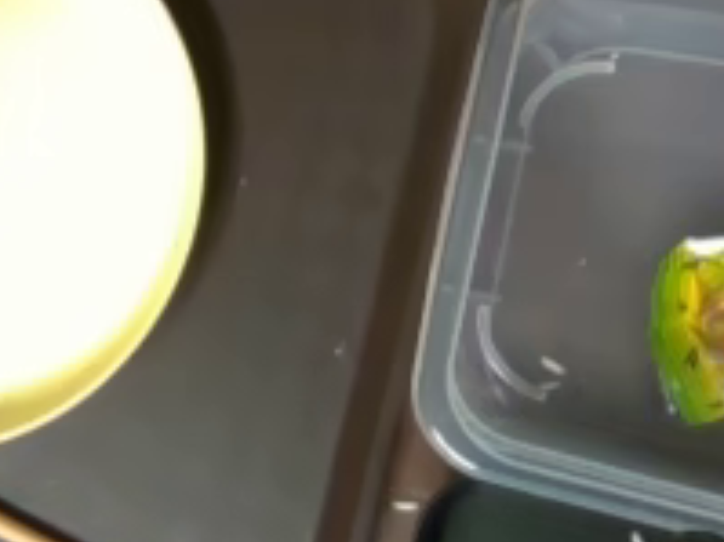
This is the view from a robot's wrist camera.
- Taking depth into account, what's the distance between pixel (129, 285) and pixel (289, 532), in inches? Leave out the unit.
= 3.5
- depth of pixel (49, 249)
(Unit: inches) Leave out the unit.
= 14.7
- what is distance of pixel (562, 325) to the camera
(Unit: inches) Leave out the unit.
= 14.6
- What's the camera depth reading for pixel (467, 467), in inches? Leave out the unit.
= 13.7
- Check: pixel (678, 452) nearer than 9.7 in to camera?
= no
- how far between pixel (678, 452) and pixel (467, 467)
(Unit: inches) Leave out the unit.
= 2.3
